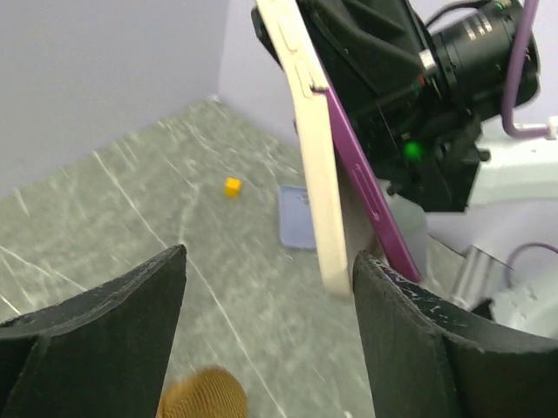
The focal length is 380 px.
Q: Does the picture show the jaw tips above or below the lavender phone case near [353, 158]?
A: below
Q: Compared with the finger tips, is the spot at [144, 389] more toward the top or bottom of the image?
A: bottom
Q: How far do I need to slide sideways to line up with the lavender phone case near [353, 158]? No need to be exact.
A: 3 centimeters to the right
